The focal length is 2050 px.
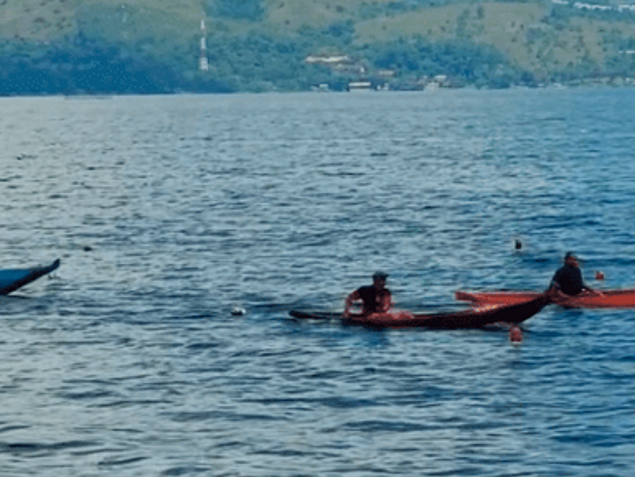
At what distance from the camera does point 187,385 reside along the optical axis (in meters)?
56.8

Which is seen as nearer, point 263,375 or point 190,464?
point 190,464

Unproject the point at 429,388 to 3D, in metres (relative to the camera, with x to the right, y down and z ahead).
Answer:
(3.04, 4.07, 55.65)

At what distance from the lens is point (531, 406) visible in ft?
173

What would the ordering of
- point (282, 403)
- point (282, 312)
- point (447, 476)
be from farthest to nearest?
point (282, 312), point (282, 403), point (447, 476)

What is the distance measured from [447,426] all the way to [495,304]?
2177 cm

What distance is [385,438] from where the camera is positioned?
48.8m

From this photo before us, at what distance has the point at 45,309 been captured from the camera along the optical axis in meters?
74.7

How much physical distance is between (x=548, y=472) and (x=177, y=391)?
1395cm

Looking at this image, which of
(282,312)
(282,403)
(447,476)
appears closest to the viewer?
(447,476)

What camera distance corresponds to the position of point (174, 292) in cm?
7955

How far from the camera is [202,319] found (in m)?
71.2

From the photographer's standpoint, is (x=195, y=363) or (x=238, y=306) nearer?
(x=195, y=363)

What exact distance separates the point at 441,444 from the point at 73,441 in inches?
346

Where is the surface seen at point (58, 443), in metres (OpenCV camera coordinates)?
(-6.16, 4.86, 48.78)

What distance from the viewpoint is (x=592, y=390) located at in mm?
55037

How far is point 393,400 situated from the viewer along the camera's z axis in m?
53.9

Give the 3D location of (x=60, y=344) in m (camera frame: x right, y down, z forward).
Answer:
(-8.22, 3.37, 65.49)

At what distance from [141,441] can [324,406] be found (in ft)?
20.2

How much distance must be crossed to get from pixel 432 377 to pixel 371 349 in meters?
5.70

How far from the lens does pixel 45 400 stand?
54554 millimetres

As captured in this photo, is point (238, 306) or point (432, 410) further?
point (238, 306)

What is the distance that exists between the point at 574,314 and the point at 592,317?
36.1 inches
